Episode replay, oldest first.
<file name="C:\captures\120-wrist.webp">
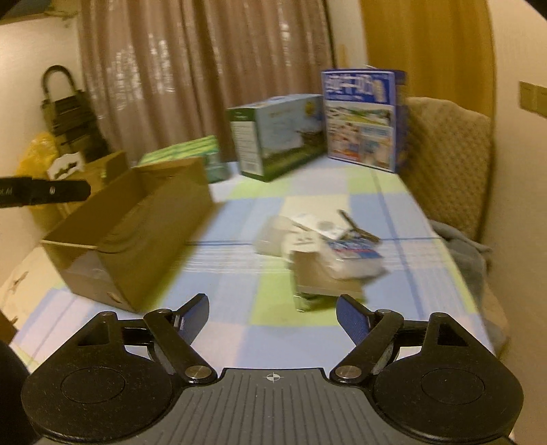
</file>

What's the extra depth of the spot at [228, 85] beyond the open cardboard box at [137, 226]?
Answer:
103.4 cm
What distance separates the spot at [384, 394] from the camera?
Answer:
4.6 cm
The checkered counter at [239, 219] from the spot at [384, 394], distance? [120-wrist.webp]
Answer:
50.5 cm
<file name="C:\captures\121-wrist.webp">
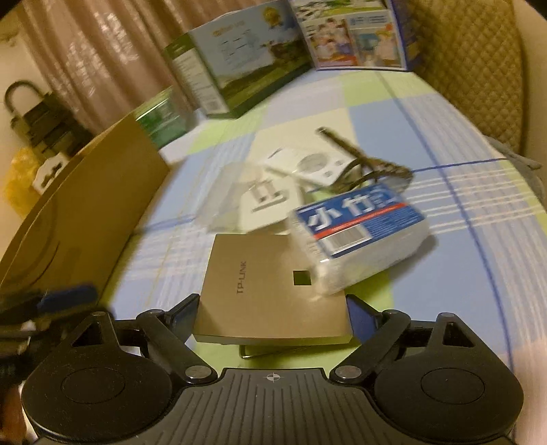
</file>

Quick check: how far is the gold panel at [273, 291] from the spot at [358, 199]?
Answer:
8.2 cm
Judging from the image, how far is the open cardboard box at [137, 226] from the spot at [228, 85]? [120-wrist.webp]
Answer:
139.3 cm
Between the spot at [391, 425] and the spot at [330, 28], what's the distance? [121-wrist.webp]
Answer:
57.3 cm
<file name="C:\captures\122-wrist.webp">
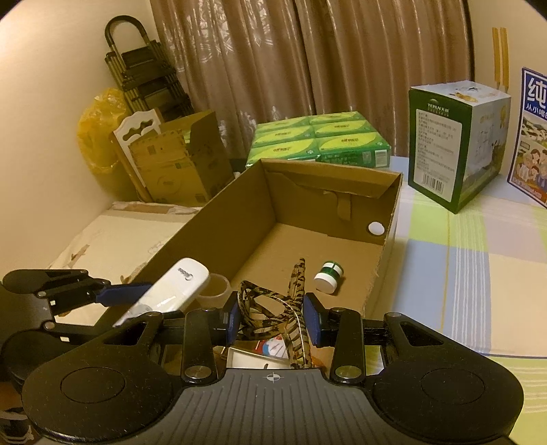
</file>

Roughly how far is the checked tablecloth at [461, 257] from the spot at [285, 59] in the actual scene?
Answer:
136.1 cm
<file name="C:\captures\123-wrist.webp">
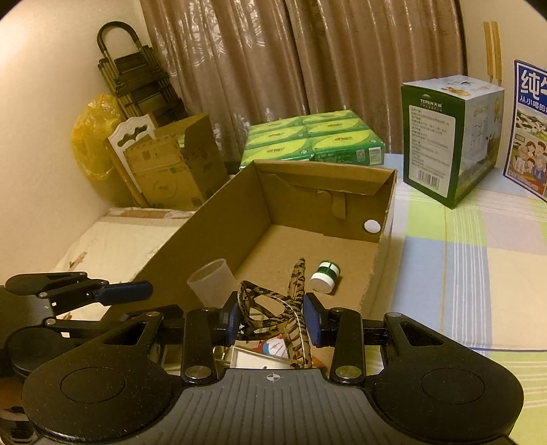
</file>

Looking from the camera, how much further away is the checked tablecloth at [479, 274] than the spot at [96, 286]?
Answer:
9.8 cm
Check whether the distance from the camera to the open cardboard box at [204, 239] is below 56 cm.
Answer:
Yes
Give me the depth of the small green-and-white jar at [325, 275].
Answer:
31.1 cm
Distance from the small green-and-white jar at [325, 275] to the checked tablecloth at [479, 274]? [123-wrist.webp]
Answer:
23.1 cm
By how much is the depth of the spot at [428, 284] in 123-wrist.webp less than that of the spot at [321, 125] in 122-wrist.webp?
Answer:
23.1 cm
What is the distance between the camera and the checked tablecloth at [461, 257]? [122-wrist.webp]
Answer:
31.1 cm
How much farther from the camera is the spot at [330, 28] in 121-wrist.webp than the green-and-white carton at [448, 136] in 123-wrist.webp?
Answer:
6.6 cm
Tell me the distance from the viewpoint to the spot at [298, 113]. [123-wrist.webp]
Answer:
138.5 cm
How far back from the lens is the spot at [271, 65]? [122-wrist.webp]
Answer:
121.8 cm
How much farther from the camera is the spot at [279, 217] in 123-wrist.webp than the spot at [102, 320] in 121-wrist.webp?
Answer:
35.9 cm
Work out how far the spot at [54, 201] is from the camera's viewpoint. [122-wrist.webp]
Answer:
104.6 cm
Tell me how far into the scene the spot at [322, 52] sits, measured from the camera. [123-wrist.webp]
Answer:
104.7 cm
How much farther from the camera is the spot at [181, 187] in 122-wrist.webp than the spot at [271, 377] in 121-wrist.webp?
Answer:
107.4 cm
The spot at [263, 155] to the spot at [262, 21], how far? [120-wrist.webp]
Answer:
119.9 cm
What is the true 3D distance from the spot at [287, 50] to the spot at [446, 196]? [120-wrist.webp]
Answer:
118.1 cm
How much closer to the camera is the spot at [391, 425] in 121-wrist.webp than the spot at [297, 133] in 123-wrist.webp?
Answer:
46.2 cm
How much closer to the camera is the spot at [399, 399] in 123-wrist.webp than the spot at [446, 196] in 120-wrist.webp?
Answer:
66.9 cm
